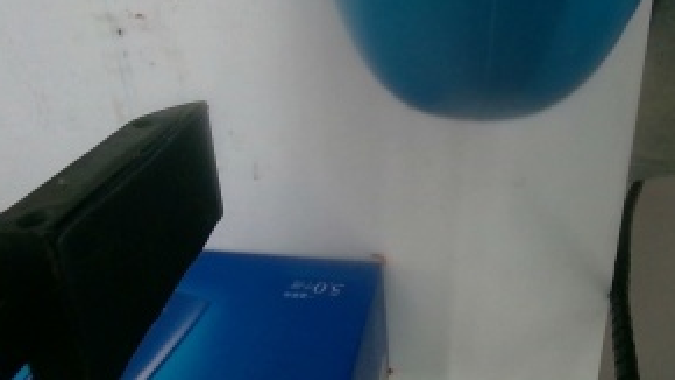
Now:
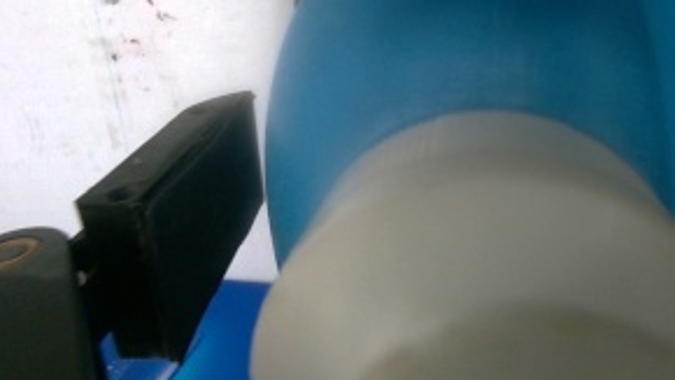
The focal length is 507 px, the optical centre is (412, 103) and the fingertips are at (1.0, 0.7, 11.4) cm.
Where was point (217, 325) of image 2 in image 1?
[219, 292]
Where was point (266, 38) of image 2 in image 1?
[270, 13]
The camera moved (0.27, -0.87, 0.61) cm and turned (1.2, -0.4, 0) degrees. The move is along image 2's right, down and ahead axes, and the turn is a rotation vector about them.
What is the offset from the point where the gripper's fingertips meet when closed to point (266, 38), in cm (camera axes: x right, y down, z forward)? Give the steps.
Match in image 1: (270, 13)
Lens distortion: small
Without the rotation = (270, 13) rotated by (-1.2, 0.4, 0) degrees = (274, 24)
Disparity in y = 24 - 38 = -14 px
Pixels from centre = 24 - 103 = -79 px
Depth = (focal length × move down - pixels from centre × move ahead) / disparity = (507 × (-0.87) - (-79) × 0.61) / (-14) = (-441.09 - (-48.19)) / (-14) = -392.9 / (-14) = 28.1 cm
Right of the camera = (x - centre x) × depth / focal length = (266 - 412) × 28.1 / 507 = -8.1 cm
Down from the camera = (y - centre y) × depth / focal length = (38 - 103) × 28.1 / 507 = -3.6 cm
Offset = (right, down, depth) - fingertips = (-8.1, -3.6, 28.1) - (1.0, 0.7, 11.4) = (-9.1, -4.3, 16.7) cm
Would closing now pinch that exact spot? no
